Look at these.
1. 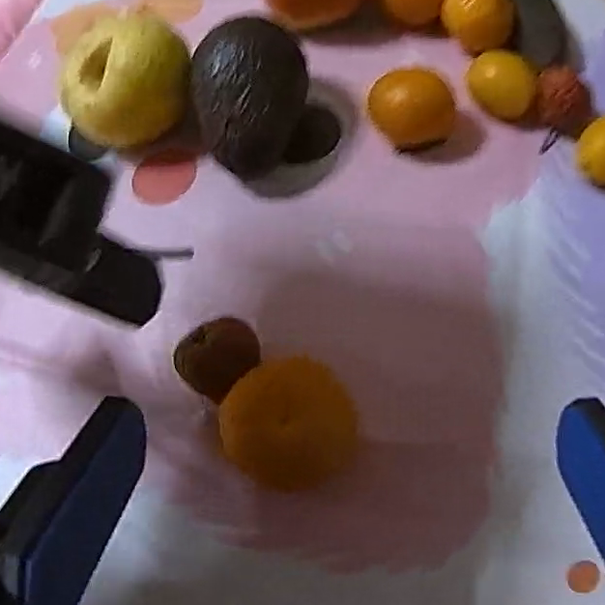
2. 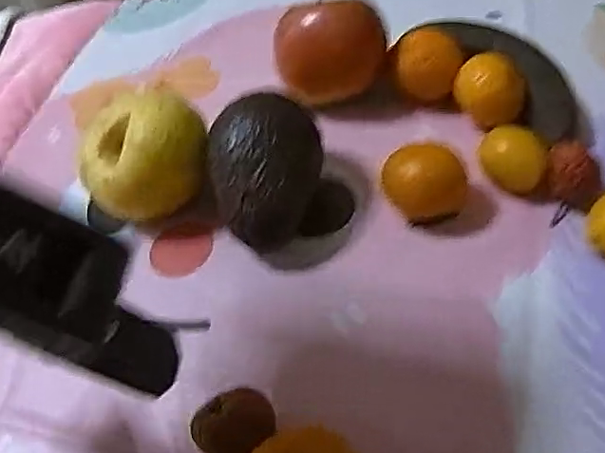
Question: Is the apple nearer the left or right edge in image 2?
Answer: Left.

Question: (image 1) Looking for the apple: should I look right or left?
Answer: Left.

